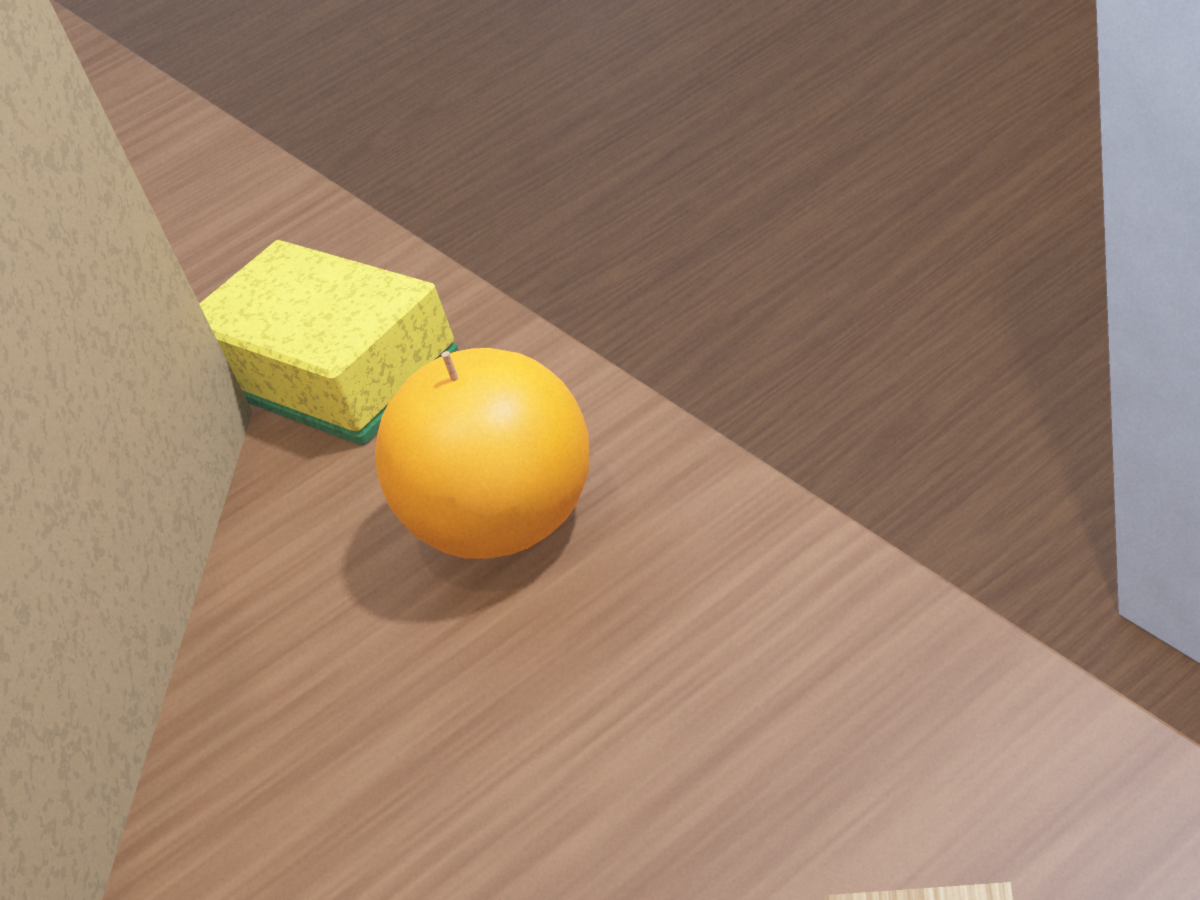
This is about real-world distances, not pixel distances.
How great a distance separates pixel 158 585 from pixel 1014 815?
0.926 ft

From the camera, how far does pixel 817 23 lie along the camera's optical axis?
8.032ft

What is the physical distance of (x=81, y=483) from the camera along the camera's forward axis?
0.498m

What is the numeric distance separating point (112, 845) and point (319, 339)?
19.9 centimetres

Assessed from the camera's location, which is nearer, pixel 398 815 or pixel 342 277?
pixel 398 815

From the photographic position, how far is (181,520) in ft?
1.841

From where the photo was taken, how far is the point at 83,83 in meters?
0.537

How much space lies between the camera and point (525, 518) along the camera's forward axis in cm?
50.9

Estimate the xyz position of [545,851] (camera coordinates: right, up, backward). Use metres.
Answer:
(-0.015, -0.111, -0.451)

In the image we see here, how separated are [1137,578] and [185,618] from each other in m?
1.079

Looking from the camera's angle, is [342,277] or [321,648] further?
[342,277]

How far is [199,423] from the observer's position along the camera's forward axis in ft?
1.925

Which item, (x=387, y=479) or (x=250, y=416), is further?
(x=250, y=416)

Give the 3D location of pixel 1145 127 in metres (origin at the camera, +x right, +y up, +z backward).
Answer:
(0.376, 0.222, -1.123)

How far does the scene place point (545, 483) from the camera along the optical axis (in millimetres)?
507

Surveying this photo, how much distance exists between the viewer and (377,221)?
2.363 feet

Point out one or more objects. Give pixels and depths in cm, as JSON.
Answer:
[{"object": "sponge", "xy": [325, 336], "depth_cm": 59.9}]

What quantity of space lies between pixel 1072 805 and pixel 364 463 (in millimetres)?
285
